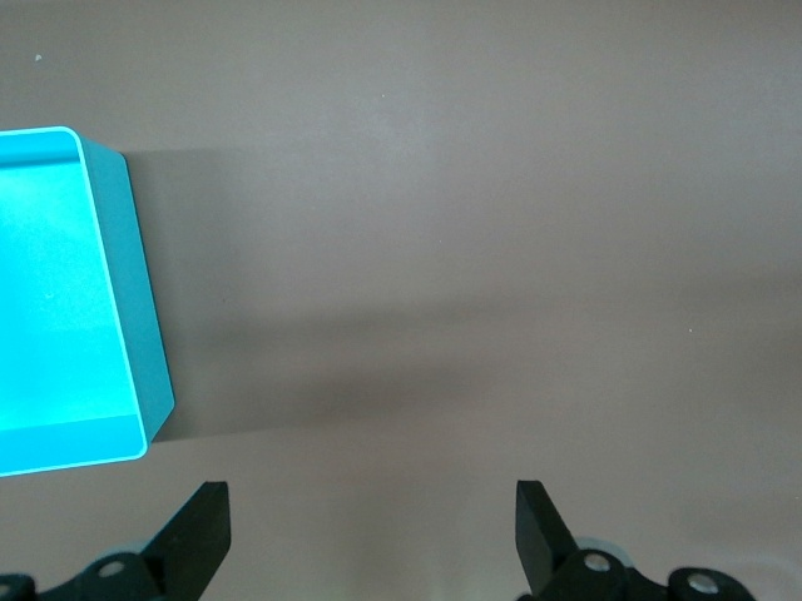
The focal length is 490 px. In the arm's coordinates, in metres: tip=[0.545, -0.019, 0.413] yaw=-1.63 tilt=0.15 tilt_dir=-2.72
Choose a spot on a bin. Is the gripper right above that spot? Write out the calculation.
Bin: pixel (119, 301)
Going straight down, the gripper lands at: (370, 281)
Gap right in the picture ~ -0.243 m
Gap up in the picture ~ 0.003 m
Picture right, in the arm's axes = (cos(yaw), sin(yaw)) = (cos(-1.63), sin(-1.63)) = (-0.059, -0.998)
Picture up, in the arm's axes = (-sin(yaw), cos(yaw)) = (0.998, -0.059)
Move = gap right * picture right + gap up * picture up = -0.243 * (-0.059, -0.998) + 0.003 * (0.998, -0.059) = (0.017, 0.242) m
Target = tip + move = (0.545, -0.019) + (0.017, 0.242) = (0.562, 0.223) m
Distance to move = sqrt(0.017**2 + 0.242**2) = 0.243 m
Lined up (within 0.02 m)? 0.243 >= 0.02, so no
